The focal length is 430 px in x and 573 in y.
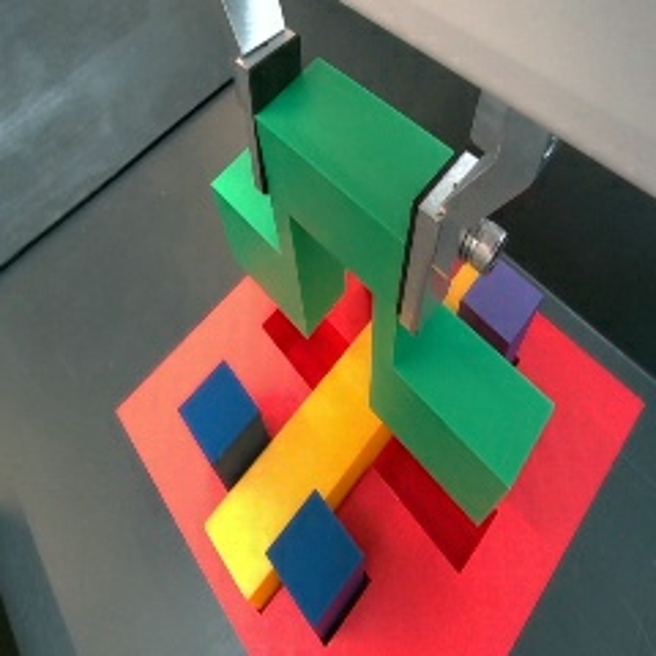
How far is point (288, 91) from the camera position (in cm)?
14.5

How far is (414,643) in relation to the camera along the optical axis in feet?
0.696

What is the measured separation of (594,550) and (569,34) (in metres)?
0.284

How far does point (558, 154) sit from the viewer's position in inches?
11.36

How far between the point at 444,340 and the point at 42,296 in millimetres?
375

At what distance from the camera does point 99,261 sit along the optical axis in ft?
1.288

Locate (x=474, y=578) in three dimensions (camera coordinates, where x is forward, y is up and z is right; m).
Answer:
(0.222, -0.097, 0.076)

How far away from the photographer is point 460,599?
218 mm

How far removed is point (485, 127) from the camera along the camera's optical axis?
0.097 m

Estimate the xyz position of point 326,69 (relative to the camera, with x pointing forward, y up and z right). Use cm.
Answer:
(14.8, 6.8, 0.0)

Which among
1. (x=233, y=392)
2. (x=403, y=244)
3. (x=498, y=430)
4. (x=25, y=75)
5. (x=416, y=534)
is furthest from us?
(x=25, y=75)

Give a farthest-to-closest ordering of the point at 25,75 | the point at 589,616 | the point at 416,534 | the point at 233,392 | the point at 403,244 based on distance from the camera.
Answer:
the point at 25,75
the point at 589,616
the point at 416,534
the point at 233,392
the point at 403,244

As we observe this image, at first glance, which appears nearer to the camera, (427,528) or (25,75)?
(427,528)

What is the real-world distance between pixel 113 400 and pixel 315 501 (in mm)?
223

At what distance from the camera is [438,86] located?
353 mm

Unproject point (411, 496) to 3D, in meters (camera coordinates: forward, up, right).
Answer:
(0.281, -0.083, 0.055)

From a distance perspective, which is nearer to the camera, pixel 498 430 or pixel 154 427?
pixel 498 430

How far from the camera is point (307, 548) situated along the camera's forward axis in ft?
0.593

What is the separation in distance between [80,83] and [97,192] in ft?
0.263

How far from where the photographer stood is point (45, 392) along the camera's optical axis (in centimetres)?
34.4

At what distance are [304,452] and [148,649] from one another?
5.92 inches

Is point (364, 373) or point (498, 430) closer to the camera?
point (498, 430)

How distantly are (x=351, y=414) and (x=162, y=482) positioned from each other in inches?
4.65
